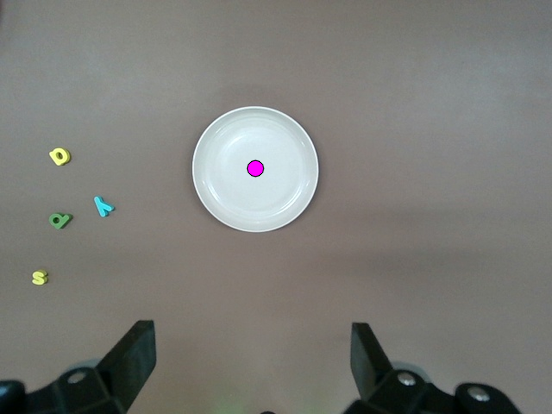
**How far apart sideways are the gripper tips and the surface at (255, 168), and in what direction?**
0.9 inches left.

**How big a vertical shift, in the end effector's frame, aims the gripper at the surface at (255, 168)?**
3.1 inches up.

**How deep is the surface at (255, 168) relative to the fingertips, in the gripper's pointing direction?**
15.5 inches.

